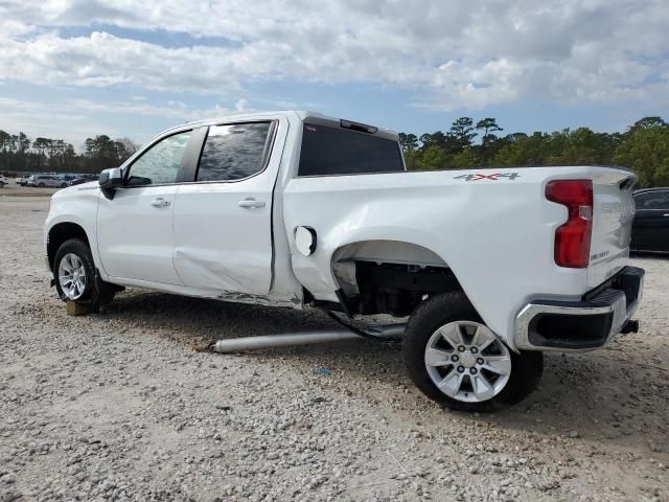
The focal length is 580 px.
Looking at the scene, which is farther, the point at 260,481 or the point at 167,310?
the point at 167,310

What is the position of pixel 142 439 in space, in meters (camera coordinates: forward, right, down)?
(3.33, -1.09, 1.08)

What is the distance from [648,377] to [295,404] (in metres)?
2.78

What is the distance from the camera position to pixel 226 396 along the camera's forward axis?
13.1 feet

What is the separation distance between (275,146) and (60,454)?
8.66ft

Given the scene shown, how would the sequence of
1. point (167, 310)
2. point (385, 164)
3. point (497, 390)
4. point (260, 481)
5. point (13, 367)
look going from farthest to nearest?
point (167, 310) → point (385, 164) → point (13, 367) → point (497, 390) → point (260, 481)

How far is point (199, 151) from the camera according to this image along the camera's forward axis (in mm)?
5191

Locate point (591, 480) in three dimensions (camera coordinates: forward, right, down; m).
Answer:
(3.01, 1.32, 1.18)

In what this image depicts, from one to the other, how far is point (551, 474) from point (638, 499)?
0.41 m

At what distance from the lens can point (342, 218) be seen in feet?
13.2

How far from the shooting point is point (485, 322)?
3.45 m

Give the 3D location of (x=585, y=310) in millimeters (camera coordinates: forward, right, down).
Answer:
(3180, 1367, 321)

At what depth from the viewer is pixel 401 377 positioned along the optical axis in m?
4.51

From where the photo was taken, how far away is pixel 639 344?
17.7ft

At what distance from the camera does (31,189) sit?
192ft

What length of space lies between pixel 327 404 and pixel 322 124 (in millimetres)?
2270

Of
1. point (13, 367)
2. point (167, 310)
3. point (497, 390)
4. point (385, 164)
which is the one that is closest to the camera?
point (497, 390)

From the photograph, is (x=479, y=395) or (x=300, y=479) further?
(x=479, y=395)

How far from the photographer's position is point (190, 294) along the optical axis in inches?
205

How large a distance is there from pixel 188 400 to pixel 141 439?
0.61 m

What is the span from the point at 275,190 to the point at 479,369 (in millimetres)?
1978

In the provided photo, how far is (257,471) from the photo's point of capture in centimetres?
303

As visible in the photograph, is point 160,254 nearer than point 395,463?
No
